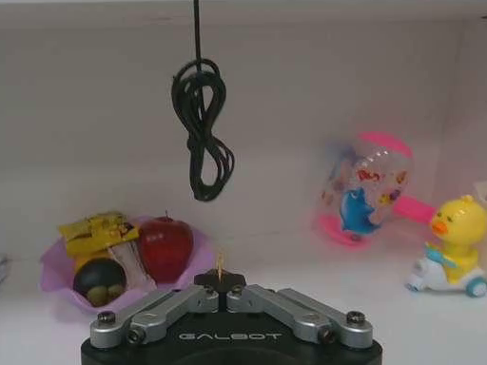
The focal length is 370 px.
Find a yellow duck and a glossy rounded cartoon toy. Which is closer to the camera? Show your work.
Yellow duck: at (450, 245), depth: about 43.8 cm
Glossy rounded cartoon toy: at (367, 193), depth: about 52.6 cm
Comparison: 43.8 < 52.6
Closer: yellow duck
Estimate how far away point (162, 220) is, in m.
0.494
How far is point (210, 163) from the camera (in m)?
0.571
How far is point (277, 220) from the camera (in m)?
0.625
